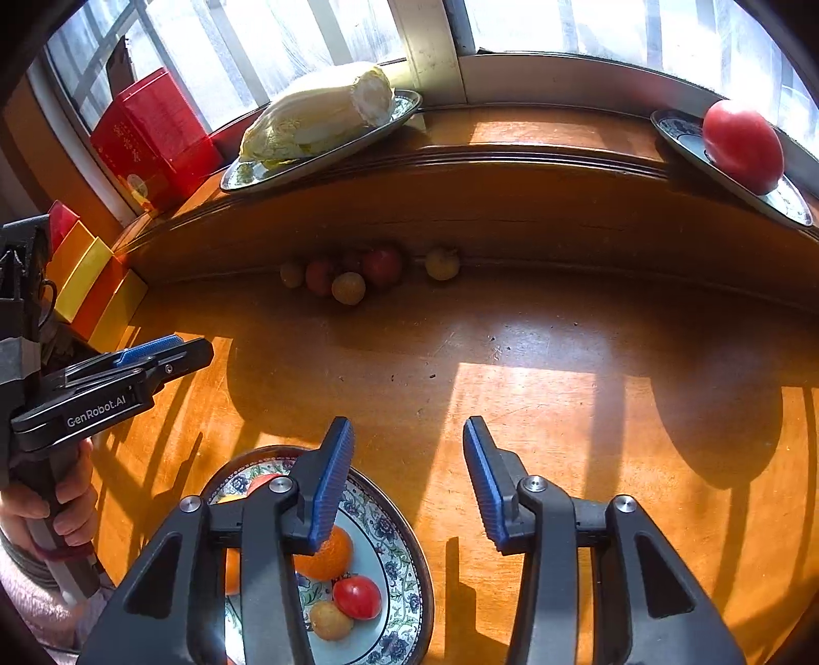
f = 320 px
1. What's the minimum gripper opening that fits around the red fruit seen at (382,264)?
3.0 cm
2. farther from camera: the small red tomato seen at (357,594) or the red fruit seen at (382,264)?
the red fruit
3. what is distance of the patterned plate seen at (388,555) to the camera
13.9 cm
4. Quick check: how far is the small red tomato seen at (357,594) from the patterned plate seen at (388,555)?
2.9 cm
